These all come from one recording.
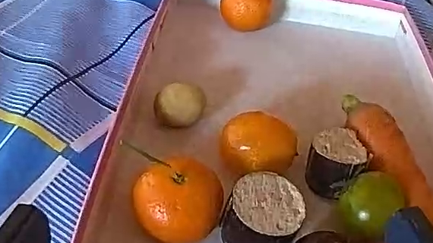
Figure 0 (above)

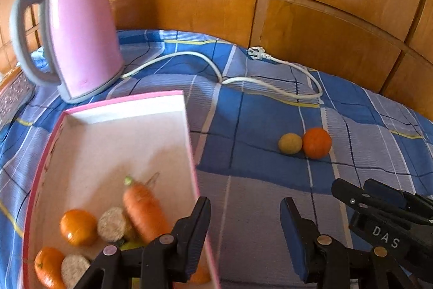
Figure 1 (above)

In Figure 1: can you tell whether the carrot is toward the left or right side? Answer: Left.
